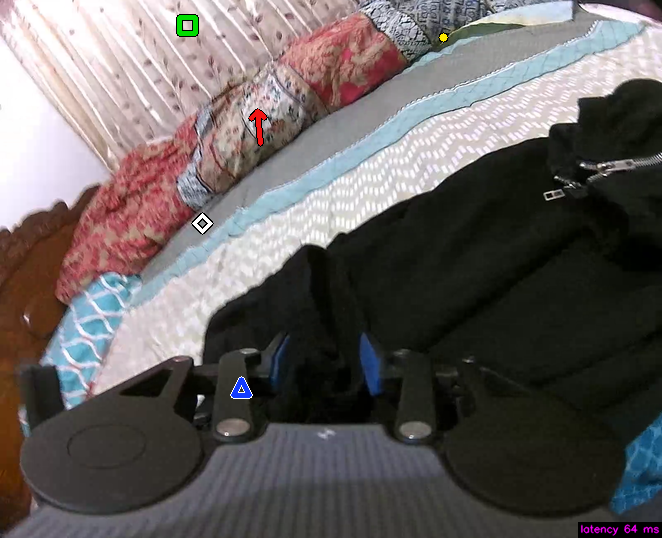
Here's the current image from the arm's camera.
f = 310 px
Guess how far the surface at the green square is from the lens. Somewhere near 86.6cm.
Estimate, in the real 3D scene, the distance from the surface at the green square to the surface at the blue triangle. I'd say 140.9cm.
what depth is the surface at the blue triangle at Somewhere near 7.1cm.
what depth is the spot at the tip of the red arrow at Approximately 56.1cm.
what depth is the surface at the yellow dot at Somewhere near 46.7cm.
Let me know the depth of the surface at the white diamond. 63.1cm.
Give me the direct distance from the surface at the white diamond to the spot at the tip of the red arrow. Straight line: 26.7cm.
